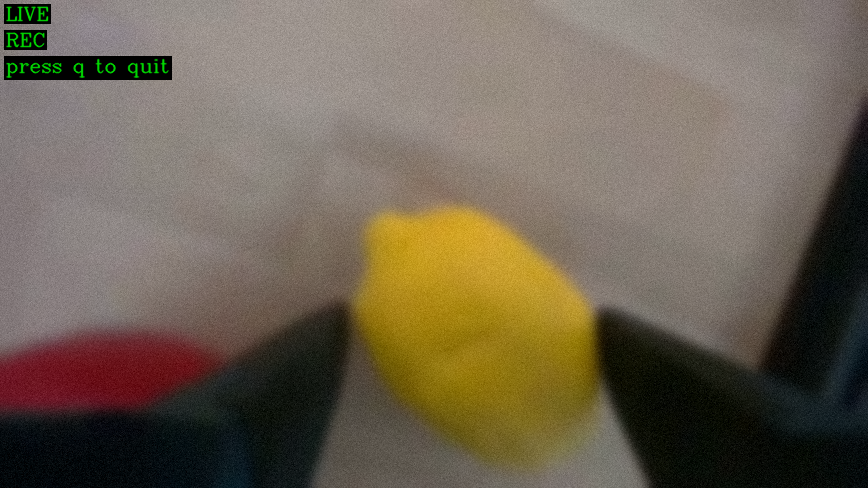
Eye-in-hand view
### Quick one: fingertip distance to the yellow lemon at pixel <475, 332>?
1.4 centimeters.

